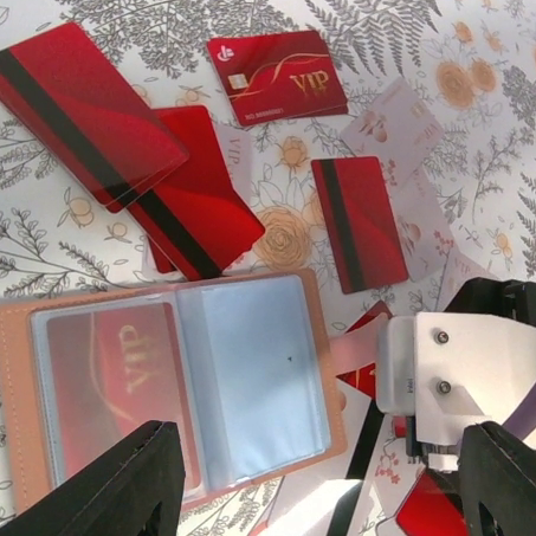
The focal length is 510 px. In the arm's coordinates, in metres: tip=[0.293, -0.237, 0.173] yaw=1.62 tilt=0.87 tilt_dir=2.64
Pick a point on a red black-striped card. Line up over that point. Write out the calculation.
Red black-striped card: at (362, 231)
Where the gripper would land: (132, 425)
Error right in the image: about 0.130 m
Error up in the image: about 0.116 m
Image right, in the arm's axes = (cos(yaw), sin(yaw)) = (cos(1.62), sin(1.62)) = (-0.049, 0.999)
Image up, in the arm's axes = (-sin(yaw), cos(yaw)) = (-0.999, -0.049)
Move = error right * image right + error up * image up = 0.130 * (-0.049, 0.999) + 0.116 * (-0.999, -0.049) = (-0.122, 0.124) m
Goal = tip + move = (0.293, -0.237) + (-0.122, 0.124) = (0.171, -0.113) m
Distance to move = sqrt((-0.122)^2 + 0.124^2) = 0.174 m
Already lined up (within 0.02 m)? 0.174 >= 0.02, so no
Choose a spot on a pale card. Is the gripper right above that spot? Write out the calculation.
Pale card: at (394, 133)
Where the gripper would land: (132, 425)
Error right in the image: about 0.160 m
Error up in the image: about 0.193 m
Image right, in the arm's axes = (cos(yaw), sin(yaw)) = (cos(1.62), sin(1.62)) = (-0.049, 0.999)
Image up, in the arm's axes = (-sin(yaw), cos(yaw)) = (-0.999, -0.049)
Move = error right * image right + error up * image up = 0.160 * (-0.049, 0.999) + 0.193 * (-0.999, -0.049) = (-0.201, 0.150) m
Goal = tip + move = (0.293, -0.237) + (-0.201, 0.150) = (0.092, -0.087) m
Distance to move = sqrt((-0.201)^2 + 0.150^2) = 0.251 m
Lined up (within 0.02 m)? 0.251 >= 0.02, so no
